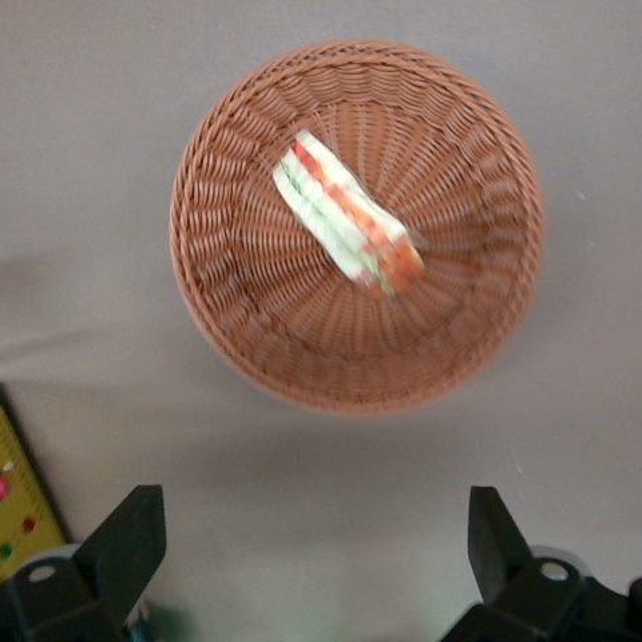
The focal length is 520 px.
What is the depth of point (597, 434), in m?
0.520
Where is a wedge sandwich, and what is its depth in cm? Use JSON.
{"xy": [345, 216], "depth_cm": 35.3}
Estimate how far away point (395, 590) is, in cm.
59.1
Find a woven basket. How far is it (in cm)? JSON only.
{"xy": [236, 321], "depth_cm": 45.1}
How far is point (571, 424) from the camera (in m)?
0.518
